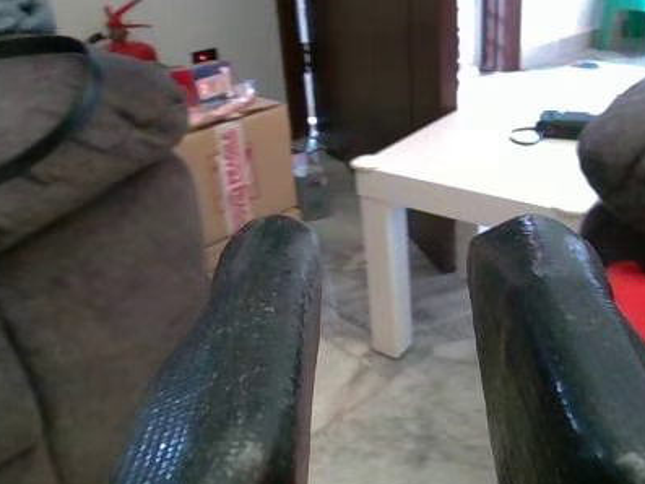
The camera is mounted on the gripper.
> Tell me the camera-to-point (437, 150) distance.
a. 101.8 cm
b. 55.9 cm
a
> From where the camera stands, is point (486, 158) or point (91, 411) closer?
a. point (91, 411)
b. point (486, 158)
a
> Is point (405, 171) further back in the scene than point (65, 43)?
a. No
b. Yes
b
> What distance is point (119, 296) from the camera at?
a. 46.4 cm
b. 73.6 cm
b
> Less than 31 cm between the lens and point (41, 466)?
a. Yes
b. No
b
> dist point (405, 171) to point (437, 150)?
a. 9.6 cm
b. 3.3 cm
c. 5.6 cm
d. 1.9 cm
a
